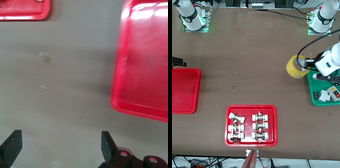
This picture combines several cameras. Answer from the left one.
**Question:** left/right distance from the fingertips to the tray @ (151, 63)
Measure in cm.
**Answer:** Maybe 23.5 centimetres right.

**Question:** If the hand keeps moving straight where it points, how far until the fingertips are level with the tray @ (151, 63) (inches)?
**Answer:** That'd be 8.8 inches.

